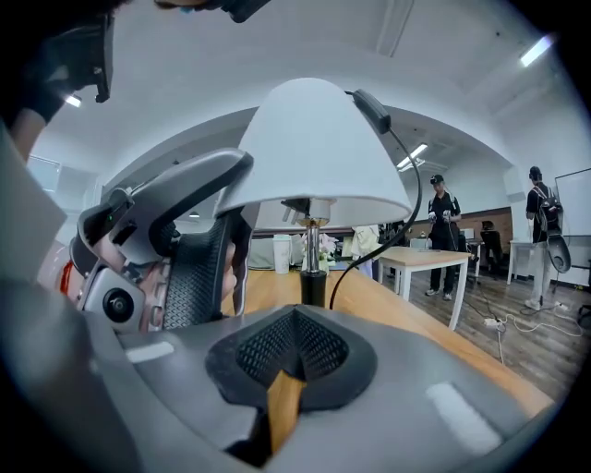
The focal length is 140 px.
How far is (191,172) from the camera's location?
68 millimetres

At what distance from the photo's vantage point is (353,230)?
92.9 centimetres

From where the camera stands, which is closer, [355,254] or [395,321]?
[395,321]

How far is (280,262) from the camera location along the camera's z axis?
2.107 ft

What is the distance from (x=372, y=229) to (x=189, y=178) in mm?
962

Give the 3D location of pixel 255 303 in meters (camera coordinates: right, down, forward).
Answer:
(-0.113, 0.188, 0.354)

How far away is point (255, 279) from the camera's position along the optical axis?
561 mm

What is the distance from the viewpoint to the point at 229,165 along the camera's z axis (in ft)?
0.255

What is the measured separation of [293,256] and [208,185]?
63.0 cm

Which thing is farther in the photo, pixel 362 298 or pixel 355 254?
pixel 355 254

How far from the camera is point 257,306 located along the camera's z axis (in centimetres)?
33.7

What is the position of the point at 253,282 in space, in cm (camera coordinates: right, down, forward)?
(-17.1, 18.7, 52.8)

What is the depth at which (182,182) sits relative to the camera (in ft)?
0.221

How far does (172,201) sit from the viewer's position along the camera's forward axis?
68 millimetres

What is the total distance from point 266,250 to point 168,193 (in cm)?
67.4

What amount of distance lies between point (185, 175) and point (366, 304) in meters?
0.423
